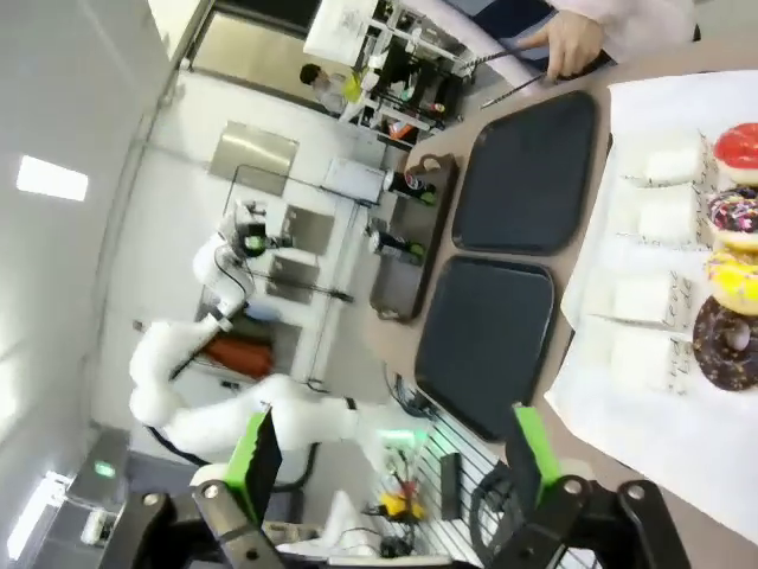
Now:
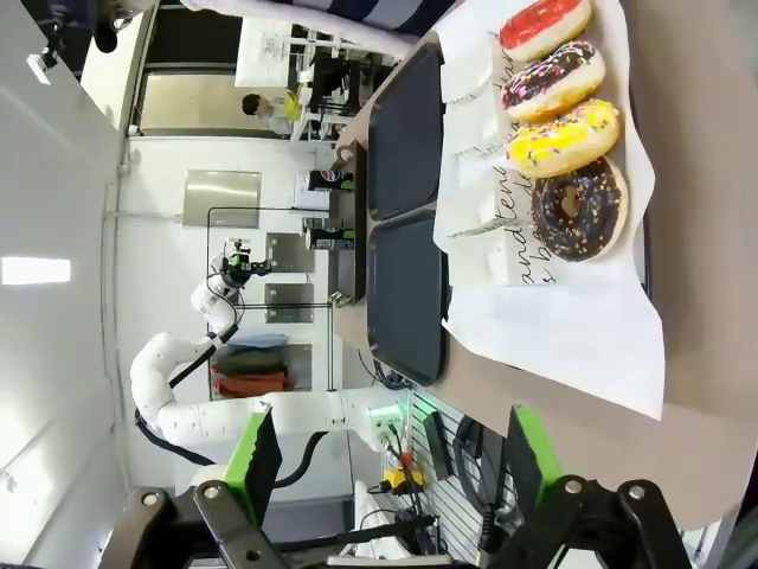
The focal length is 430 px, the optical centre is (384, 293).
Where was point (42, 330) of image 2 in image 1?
[41, 243]
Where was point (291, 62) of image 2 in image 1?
[364, 43]
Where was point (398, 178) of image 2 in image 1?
[502, 215]
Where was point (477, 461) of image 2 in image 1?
[496, 515]
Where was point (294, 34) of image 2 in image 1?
[375, 17]
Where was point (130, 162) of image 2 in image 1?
[173, 96]
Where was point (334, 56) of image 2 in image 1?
[408, 50]
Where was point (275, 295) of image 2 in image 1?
[280, 269]
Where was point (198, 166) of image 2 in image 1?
[239, 119]
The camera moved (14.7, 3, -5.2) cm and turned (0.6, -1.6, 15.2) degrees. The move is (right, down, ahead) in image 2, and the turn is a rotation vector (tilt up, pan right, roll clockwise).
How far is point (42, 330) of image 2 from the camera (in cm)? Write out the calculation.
Same point in image 1: (41, 243)
Lens distortion: too large to triangulate
Estimated depth ≈ 198.6 cm
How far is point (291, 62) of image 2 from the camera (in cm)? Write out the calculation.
Same point in image 1: (364, 43)
Lens distortion: too large to triangulate
Estimated depth ≈ 269.1 cm
